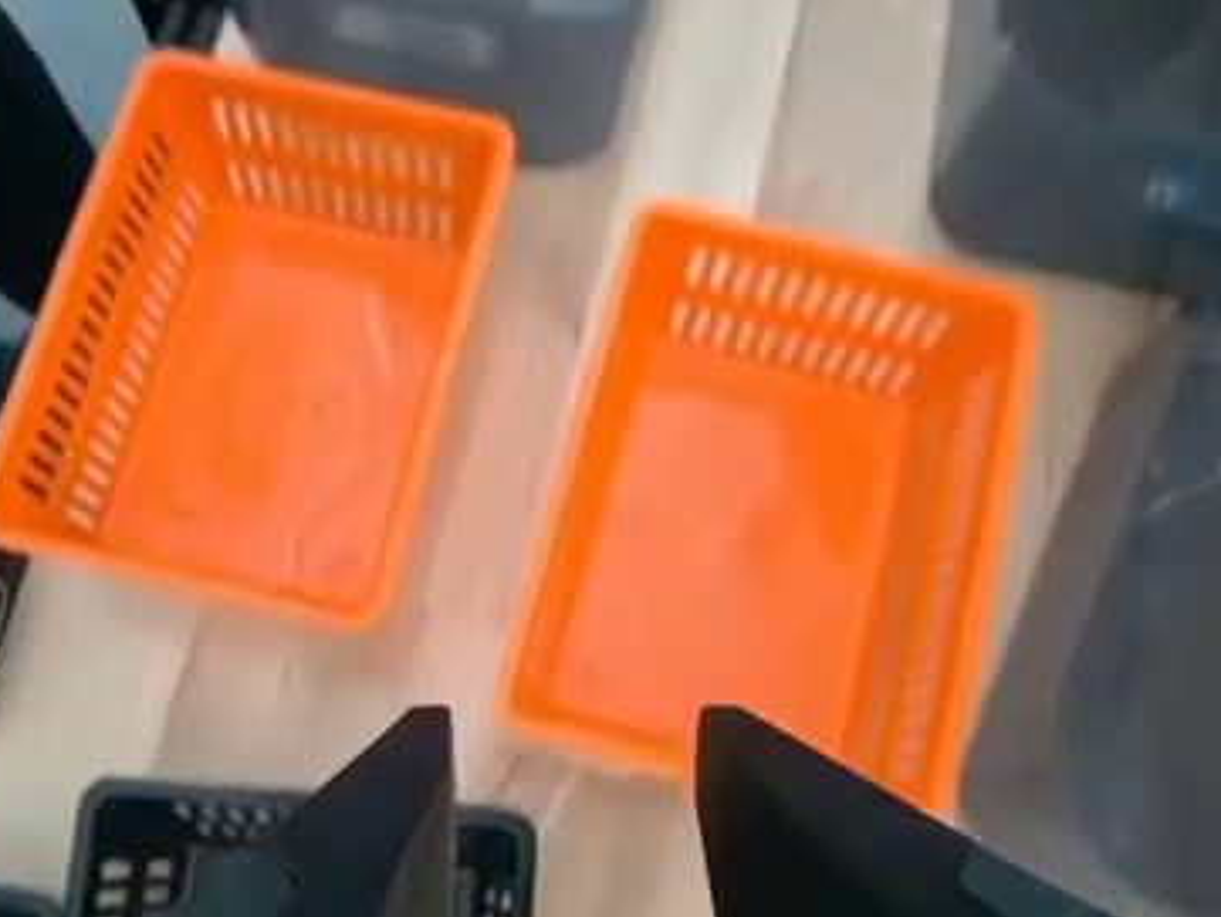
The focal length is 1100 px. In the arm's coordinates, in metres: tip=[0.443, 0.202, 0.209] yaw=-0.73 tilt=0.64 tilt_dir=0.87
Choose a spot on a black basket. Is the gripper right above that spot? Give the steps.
Black basket: at (120, 851)
Spot straight below the gripper: (541, 831)
Error right in the picture ~ -0.108 m
Error up in the picture ~ -0.007 m
Picture right, in the arm's axes = (cos(yaw), sin(yaw)) = (cos(-0.73), sin(-0.73)) = (0.745, -0.667)
Picture up, in the arm's axes = (-sin(yaw), cos(yaw)) = (0.667, 0.745)
Move = error right * picture right + error up * picture up = -0.108 * (0.745, -0.667) + (-0.007) * (0.667, 0.745) = (-0.085, 0.067) m
Goal = tip + move = (0.443, 0.202) + (-0.085, 0.067) = (0.358, 0.269) m
Length of the move = sqrt((-0.085)**2 + 0.067**2) = 0.108 m
Lined up (within 0.02 m)? 0.108 >= 0.02, so no
